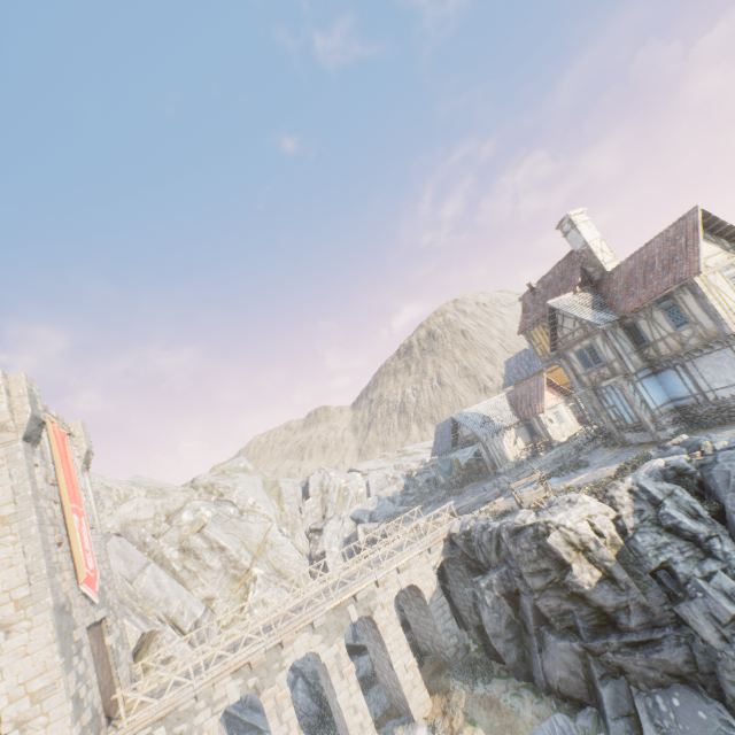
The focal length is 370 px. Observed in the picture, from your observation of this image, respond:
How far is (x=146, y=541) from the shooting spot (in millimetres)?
29547

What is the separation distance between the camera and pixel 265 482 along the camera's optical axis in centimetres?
4359

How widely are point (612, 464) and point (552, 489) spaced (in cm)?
368

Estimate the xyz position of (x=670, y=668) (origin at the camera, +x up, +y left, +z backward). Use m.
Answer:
(-10.43, -10.47, -12.72)

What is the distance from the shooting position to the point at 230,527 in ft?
111

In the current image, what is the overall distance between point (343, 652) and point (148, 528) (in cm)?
2147

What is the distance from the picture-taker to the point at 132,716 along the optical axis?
14453mm

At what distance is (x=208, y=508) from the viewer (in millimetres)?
34500

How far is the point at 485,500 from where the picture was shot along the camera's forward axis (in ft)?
87.8

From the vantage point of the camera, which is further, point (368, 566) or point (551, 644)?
point (368, 566)

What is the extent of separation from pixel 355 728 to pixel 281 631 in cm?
551

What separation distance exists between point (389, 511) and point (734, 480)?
28072mm

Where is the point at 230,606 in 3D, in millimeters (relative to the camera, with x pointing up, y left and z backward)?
(-18977, 10876, -29125)

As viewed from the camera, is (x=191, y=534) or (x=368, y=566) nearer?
(x=368, y=566)

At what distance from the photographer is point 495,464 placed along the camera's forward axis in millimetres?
33406

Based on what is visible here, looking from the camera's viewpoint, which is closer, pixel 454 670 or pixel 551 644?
pixel 551 644

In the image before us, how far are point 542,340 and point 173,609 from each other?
33.2m

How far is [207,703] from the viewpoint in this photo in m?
15.5

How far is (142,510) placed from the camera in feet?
102

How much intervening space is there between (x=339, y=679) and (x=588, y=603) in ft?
38.7

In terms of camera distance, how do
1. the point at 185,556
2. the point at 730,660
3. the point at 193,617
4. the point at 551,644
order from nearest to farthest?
the point at 730,660
the point at 551,644
the point at 193,617
the point at 185,556

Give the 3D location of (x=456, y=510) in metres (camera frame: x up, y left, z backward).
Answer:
(-10.16, -6.32, -26.11)

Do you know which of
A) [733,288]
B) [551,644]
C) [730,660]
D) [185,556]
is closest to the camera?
[730,660]
